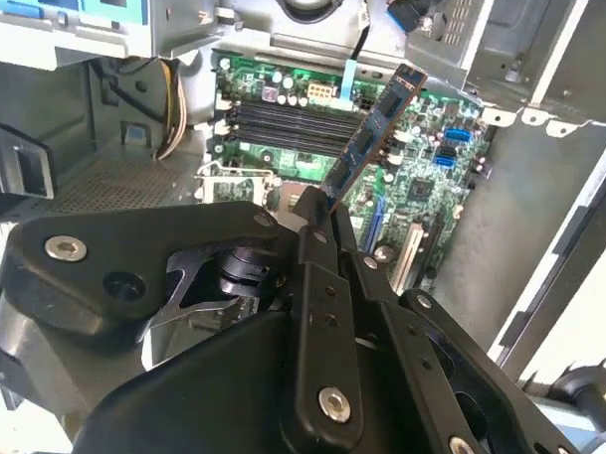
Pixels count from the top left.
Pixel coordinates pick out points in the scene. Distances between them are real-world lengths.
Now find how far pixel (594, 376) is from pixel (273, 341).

It's about 61.7 cm.

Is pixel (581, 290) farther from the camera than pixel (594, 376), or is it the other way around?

Pixel (594, 376) lies farther out.

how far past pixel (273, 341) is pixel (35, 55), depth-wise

Roughly 10.2 cm.

